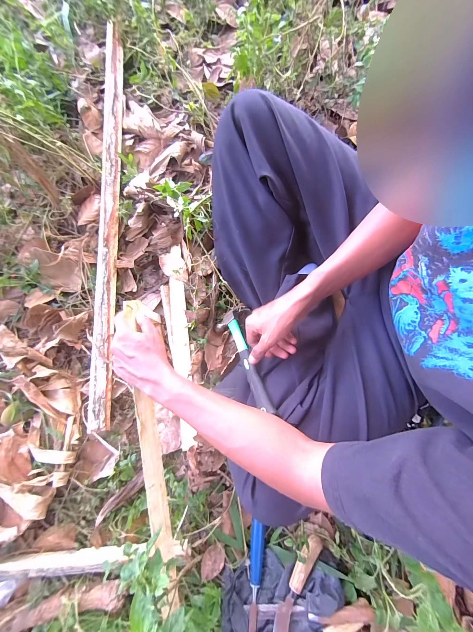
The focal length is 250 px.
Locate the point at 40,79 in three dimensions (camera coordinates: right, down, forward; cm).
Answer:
(-46.9, -56.4, 58.3)

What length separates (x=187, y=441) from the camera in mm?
506

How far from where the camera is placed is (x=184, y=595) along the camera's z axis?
1.533 feet

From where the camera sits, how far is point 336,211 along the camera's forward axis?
41.5 centimetres

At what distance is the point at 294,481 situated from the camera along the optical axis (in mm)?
278

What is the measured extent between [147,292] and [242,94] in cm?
42.7

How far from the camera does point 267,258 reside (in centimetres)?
46.8

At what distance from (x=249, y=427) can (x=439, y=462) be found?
7.41 inches

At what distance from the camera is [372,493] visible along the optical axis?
215mm

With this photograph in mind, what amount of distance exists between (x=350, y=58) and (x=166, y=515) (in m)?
1.21

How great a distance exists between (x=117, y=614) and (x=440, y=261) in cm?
74.1

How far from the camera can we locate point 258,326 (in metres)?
0.39

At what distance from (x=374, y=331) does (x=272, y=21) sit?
0.71 meters

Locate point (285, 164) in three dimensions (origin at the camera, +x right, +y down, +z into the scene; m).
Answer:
(0.078, -0.239, 0.383)

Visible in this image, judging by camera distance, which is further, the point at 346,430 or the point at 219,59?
the point at 219,59

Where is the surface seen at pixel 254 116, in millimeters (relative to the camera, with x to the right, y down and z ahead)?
(27, -300, 365)

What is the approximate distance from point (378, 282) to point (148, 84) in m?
0.75

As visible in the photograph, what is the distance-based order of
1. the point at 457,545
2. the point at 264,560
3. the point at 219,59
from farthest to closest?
the point at 219,59
the point at 264,560
the point at 457,545

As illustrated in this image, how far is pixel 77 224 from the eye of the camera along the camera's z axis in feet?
1.93

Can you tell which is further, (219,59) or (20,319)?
(219,59)

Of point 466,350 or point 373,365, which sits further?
point 373,365

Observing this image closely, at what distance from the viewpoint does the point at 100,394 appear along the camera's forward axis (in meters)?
0.53

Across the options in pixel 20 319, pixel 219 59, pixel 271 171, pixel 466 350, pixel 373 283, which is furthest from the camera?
pixel 219 59
